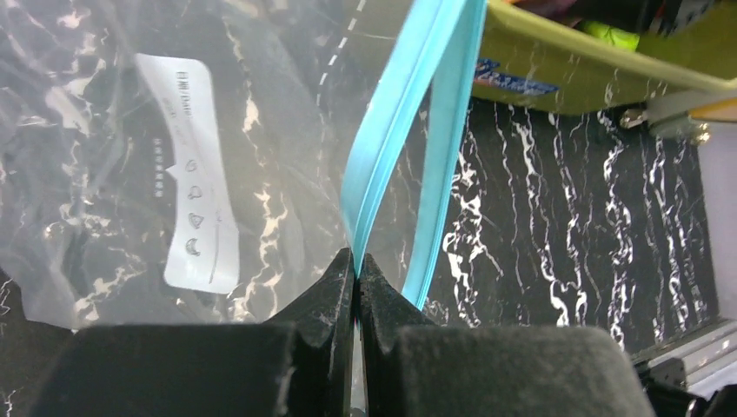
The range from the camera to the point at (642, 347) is 0.524 m.
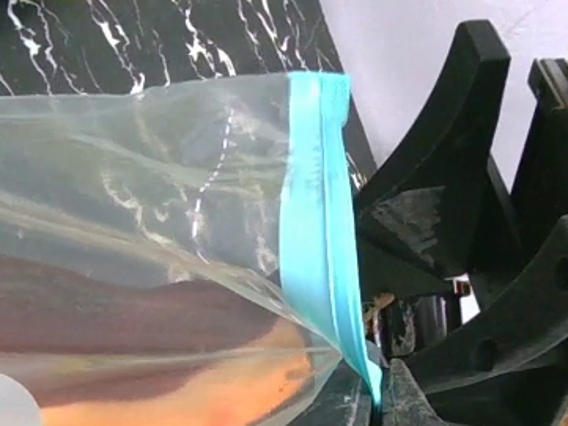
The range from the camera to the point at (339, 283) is 0.124 m.
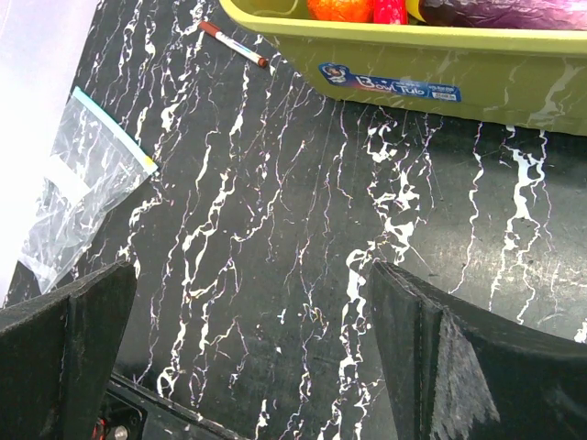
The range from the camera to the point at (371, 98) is 0.378 m.
